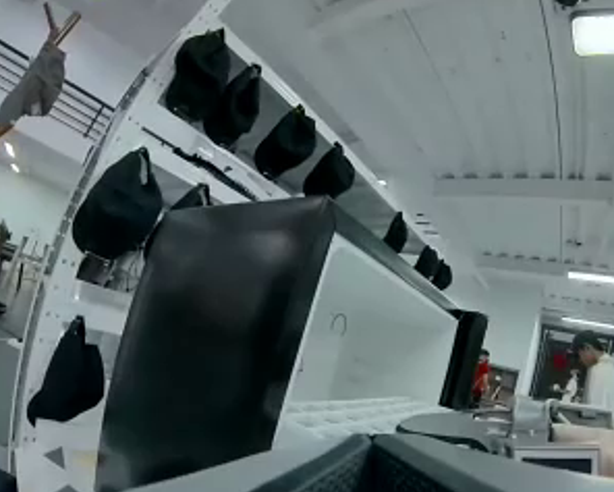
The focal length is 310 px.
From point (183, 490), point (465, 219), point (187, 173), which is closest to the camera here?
point (183, 490)

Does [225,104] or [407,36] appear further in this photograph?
[407,36]

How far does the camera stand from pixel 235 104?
0.844 metres

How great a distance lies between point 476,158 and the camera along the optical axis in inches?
97.25

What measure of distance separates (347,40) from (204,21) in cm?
138.6

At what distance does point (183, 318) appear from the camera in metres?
0.324

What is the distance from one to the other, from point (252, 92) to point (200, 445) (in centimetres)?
91.2

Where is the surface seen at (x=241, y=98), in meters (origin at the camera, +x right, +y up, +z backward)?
(-0.194, 0.422, -0.877)

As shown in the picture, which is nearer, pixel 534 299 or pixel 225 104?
pixel 225 104

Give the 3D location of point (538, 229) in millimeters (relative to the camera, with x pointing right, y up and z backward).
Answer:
(2591, 249, -2942)

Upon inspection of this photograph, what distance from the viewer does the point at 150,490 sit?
0.065 meters

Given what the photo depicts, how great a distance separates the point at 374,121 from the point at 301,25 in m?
0.930

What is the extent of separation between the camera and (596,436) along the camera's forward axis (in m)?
0.131

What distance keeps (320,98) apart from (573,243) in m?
3.236

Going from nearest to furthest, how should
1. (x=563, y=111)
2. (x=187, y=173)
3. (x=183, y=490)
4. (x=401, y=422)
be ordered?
(x=183, y=490), (x=401, y=422), (x=187, y=173), (x=563, y=111)

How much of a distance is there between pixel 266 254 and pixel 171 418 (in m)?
0.200

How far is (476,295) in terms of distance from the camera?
4.315 meters

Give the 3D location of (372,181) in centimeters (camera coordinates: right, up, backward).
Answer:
(29.3, 30.0, -140.7)

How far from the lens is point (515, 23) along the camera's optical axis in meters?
1.266

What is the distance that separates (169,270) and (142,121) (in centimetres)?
53.5

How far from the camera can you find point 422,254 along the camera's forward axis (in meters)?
1.823

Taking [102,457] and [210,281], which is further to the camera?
[102,457]

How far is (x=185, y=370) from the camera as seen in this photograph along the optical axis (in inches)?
11.53
